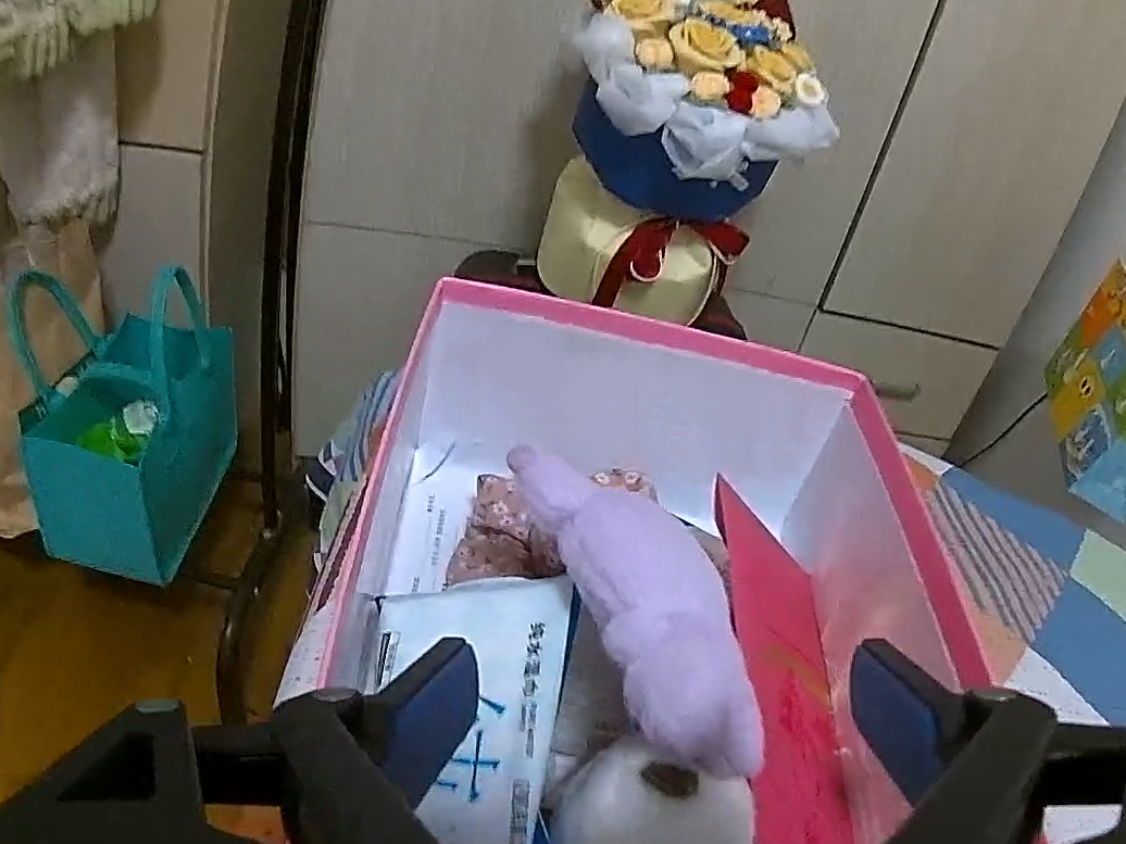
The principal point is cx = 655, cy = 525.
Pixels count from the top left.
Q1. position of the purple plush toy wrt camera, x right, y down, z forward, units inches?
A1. (-0.1, 1.3, 9.4)

